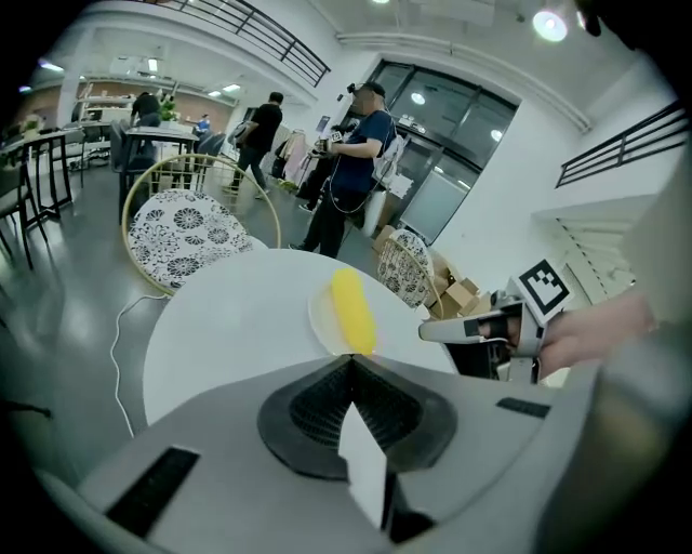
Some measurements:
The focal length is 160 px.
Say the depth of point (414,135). 2.75 m or so.
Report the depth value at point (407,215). 3.29 m.
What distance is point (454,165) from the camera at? It's 2.60 m away.
